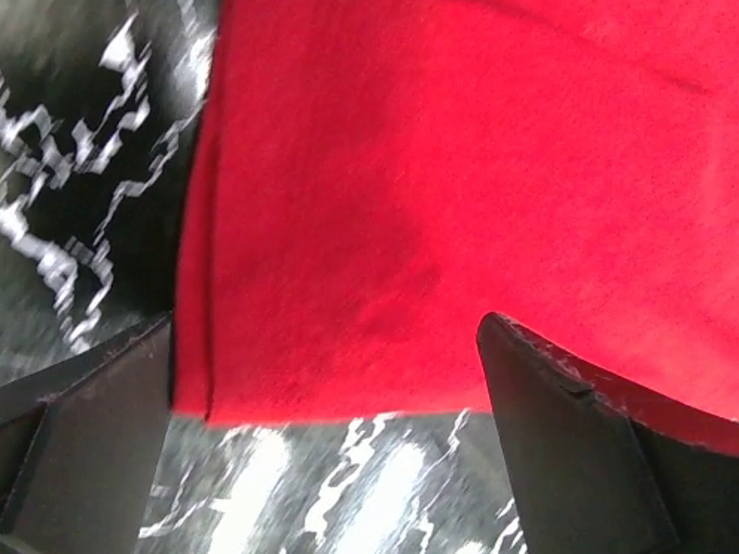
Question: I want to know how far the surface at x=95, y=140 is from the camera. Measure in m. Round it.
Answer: Approximately 0.12 m.

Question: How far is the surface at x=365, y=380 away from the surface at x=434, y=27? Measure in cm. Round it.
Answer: Approximately 10 cm.

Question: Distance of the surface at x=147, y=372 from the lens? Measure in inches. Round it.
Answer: Approximately 5 in.

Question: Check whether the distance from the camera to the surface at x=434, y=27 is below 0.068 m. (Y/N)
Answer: N.

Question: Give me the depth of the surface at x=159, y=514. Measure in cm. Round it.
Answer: Approximately 18 cm.

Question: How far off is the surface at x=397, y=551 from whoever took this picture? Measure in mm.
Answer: Approximately 241 mm.

